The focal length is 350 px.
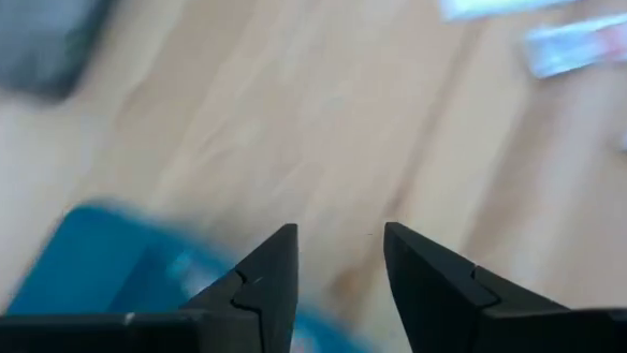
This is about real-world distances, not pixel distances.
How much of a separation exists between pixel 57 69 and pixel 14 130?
0.205 feet

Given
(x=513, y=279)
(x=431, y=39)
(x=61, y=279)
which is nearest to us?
(x=61, y=279)

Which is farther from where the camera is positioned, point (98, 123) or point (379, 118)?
point (98, 123)

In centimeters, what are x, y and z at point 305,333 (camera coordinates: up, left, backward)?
(-9.0, 0.5, -20.1)

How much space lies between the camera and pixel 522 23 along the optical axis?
21.2 centimetres

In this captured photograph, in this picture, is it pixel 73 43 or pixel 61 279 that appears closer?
pixel 61 279

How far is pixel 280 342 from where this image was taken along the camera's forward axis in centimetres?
7.6

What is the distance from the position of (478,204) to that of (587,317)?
17.4 centimetres

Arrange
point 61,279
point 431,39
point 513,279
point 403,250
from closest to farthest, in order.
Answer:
point 403,250
point 61,279
point 513,279
point 431,39

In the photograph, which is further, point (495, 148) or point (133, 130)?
point (133, 130)

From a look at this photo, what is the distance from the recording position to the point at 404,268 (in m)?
0.090

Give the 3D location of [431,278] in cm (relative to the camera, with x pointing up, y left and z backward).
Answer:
(-2.2, -2.5, -7.5)

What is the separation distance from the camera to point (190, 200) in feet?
0.721

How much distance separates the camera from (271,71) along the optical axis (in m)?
0.226

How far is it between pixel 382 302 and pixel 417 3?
185 millimetres

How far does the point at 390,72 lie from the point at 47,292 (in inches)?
8.63

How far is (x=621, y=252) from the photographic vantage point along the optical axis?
18.8cm

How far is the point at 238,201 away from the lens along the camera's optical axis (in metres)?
0.216

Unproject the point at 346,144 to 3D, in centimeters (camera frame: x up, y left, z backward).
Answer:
(2.0, -2.0, -21.4)

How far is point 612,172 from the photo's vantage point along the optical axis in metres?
0.194

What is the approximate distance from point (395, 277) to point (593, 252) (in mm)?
160

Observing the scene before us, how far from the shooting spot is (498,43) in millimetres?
212

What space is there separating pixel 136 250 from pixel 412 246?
0.579 feet
